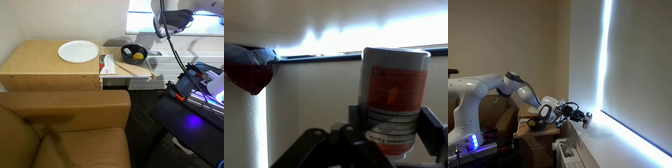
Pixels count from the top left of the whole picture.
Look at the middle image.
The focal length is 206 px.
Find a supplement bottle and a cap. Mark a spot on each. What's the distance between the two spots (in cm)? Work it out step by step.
Supplement bottle: at (395, 99), depth: about 13.9 cm
Cap: at (247, 76), depth: about 72.9 cm
Difference in the image plane: about 40.9 cm
Depth difference = 72.9 - 13.9 = 59.0 cm
Total distance = sqrt(difference in the image plane^2 + depth difference^2) = sqrt(40.9^2 + 59.0^2) = 71.8 cm
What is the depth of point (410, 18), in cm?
35.3
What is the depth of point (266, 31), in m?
0.472
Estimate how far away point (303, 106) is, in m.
0.779
